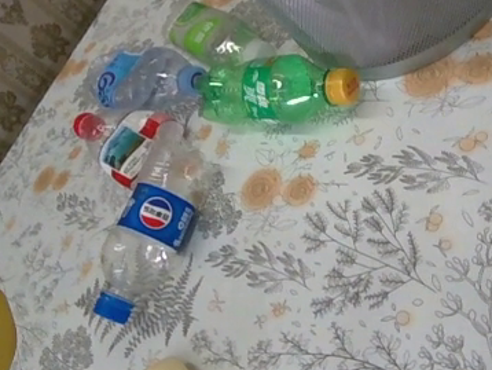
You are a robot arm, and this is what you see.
- To grab the blue label @ <157, 213> from the side while staying clear of the green bottle @ <283, 87>, approach from its left or right side, camera's view?
- left
- Printing this photo line by line beginning at the top, would the green bottle @ <283, 87> start printing earlier than the blue label @ <157, 213>?
- yes
- After mirroring the image left-to-right, would the blue label @ <157, 213> sit to the right or left of the green bottle @ <283, 87>?
- right
